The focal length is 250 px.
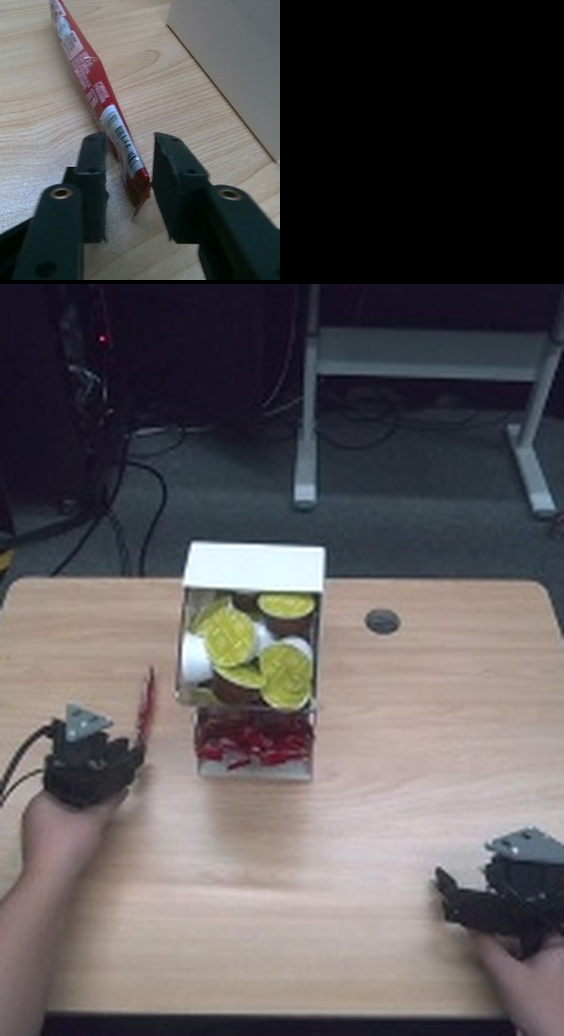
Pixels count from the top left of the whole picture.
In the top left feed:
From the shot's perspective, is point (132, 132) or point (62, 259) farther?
point (132, 132)

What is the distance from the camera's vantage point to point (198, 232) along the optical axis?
0.262 feet

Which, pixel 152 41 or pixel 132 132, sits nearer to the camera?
pixel 132 132

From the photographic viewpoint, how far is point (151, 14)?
19.9 centimetres

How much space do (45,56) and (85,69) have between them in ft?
0.19

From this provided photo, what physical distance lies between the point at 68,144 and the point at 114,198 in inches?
1.44

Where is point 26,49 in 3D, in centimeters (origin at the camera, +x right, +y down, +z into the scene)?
(-7.4, -5.9, 15.6)

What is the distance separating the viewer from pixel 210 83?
16.6cm

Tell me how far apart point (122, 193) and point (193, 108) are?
6.7 cm

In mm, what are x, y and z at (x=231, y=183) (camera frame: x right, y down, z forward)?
(44, 21, 129)

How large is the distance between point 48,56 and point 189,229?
0.438 feet

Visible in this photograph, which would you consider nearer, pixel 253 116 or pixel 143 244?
pixel 143 244

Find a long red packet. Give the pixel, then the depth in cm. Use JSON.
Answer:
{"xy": [99, 96], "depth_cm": 10.5}

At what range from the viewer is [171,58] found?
0.17m

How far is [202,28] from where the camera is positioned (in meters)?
0.16

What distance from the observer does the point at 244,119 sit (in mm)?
151

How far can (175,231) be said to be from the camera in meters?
0.08

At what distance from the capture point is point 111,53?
0.17 meters
